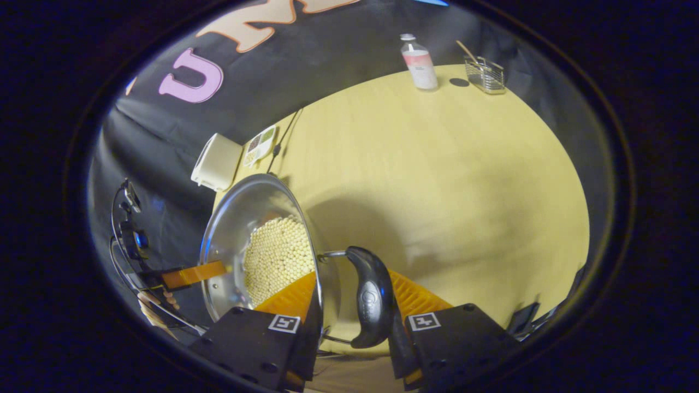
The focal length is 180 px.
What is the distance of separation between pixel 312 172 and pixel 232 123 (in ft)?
1.54

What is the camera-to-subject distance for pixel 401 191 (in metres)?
0.28

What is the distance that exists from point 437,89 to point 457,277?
45.5 centimetres

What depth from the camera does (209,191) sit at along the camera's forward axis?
817 mm

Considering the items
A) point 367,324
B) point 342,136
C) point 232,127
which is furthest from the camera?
point 232,127

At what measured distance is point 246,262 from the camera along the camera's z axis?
0.24m

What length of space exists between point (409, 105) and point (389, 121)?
0.08 m

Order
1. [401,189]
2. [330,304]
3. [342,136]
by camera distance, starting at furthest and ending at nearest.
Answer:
[342,136] > [401,189] > [330,304]

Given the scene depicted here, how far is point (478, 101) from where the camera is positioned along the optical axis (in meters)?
0.25

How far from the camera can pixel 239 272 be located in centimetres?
24.0

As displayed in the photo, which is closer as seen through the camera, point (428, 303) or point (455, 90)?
point (428, 303)

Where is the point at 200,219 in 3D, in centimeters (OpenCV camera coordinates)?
(-91.5, 12.5, 77.8)

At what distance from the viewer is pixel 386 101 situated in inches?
14.41

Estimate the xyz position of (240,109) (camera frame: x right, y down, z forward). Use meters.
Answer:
(-0.390, -0.369, 0.452)

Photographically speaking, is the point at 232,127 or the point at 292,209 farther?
the point at 232,127

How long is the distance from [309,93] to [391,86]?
26.2 centimetres

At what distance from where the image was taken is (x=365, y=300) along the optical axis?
0.09 metres

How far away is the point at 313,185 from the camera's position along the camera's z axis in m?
0.37

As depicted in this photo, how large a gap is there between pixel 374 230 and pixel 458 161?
196mm

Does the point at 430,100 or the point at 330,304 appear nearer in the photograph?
the point at 330,304

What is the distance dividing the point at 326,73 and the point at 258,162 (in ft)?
1.28

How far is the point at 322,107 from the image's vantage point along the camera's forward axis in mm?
475

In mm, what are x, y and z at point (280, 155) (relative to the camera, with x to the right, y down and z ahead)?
(-201, -153, 472)
